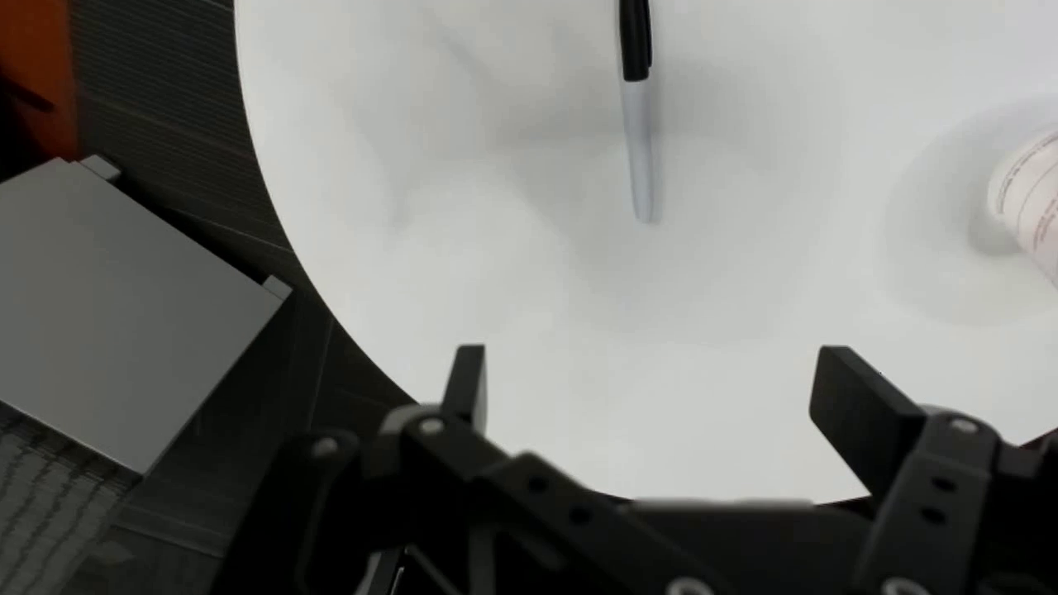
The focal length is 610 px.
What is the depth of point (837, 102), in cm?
33.0
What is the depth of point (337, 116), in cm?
37.0
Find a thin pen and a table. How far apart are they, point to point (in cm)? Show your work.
Thin pen: pixel (638, 132), depth ≈ 34.6 cm
Table: pixel (744, 264), depth ≈ 39.2 cm
Difference in the image plane ≈ 10.5 cm
Depth difference = 39.2 - 34.6 = 4.6 cm
Straight-line distance = sqrt(difference in the image plane^2 + depth difference^2) = sqrt(10.5^2 + 4.6^2) = 11.5 cm
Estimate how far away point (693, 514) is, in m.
0.095
